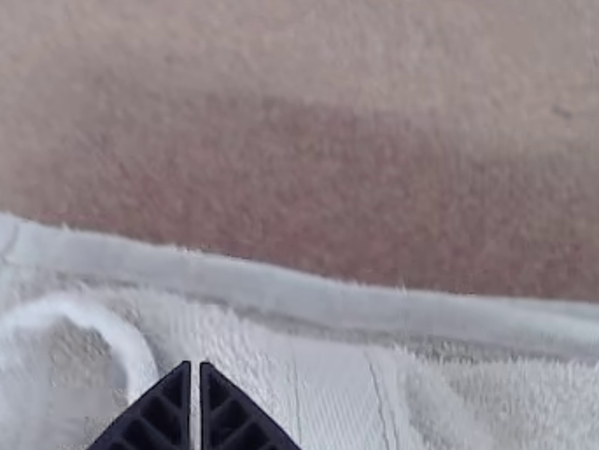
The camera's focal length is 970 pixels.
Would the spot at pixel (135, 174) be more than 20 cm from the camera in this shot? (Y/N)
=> Y
